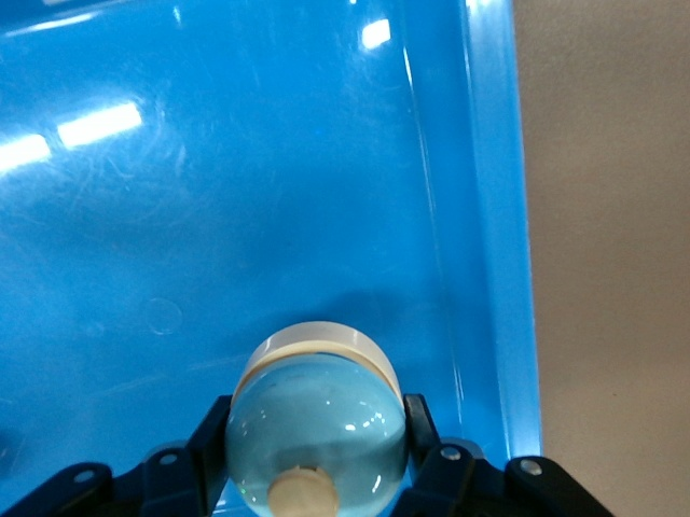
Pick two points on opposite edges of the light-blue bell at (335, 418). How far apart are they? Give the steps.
Real size: about 5.5 cm
Edges: (228, 418), (405, 418)
Size in pixels = 405 - 228 = 177 px
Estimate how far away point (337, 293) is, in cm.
16.6
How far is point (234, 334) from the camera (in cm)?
17.2
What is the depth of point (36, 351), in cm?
17.2
